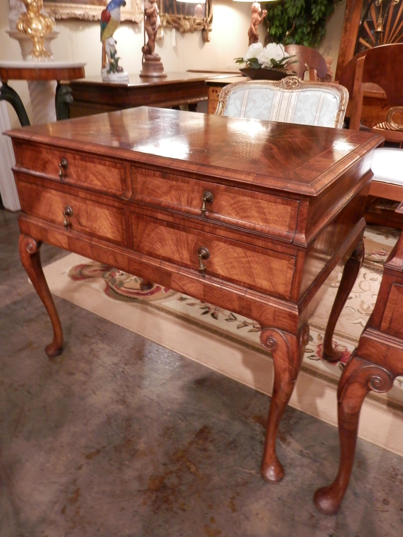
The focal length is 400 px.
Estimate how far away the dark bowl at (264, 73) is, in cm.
274.2
